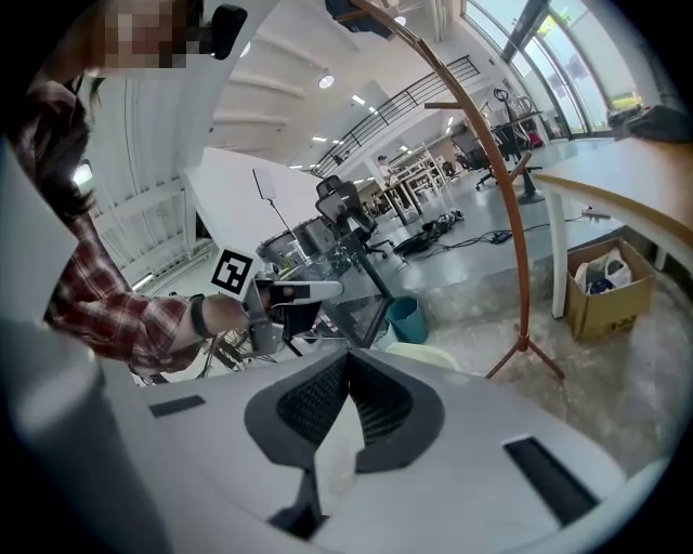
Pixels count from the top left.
Would you say pixel (454, 216) sits under 90 cm away from the camera? Yes or no? No.
From the camera's point of view, is pixel (466, 144) or pixel (276, 308) farther away? Tell me briefly. pixel (466, 144)
So which is further, pixel (433, 318) or pixel (269, 347)? Tell me briefly. Probably pixel (433, 318).
need distance pixel (423, 317) to pixel (436, 319)
A rough figure will do. Tell me briefly. About 13 cm, straight-line.
What distance is pixel (436, 319) from the camera at? A rough figure will do. Tell me briefly. Looks like 108 cm.
